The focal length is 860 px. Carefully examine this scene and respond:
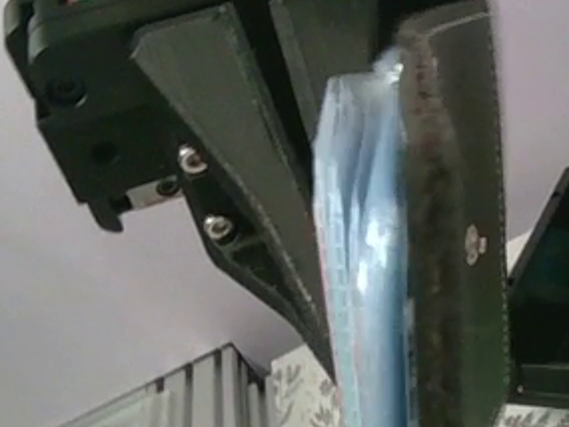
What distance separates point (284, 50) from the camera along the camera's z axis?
0.17 m

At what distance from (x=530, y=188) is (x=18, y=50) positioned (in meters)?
0.62

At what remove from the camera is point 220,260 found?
7.84 inches

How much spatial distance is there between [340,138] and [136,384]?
0.77m

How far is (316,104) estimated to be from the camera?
16.0cm

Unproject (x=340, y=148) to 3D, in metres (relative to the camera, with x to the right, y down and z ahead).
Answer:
(0.005, -0.006, 0.075)

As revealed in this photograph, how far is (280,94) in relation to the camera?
16.9 centimetres

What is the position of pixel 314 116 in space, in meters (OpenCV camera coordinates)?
(0.006, -0.018, 0.160)

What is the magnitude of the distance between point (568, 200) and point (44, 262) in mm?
429

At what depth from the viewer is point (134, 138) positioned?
0.19 m

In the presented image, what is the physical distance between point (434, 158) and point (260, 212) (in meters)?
0.09

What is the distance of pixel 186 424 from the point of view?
739 millimetres

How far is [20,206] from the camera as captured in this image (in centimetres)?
71.7

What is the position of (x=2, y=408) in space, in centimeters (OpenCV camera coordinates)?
(-24.8, 17.5, 80.8)

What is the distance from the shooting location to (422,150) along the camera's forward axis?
66 millimetres

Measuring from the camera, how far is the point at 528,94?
2.307 ft
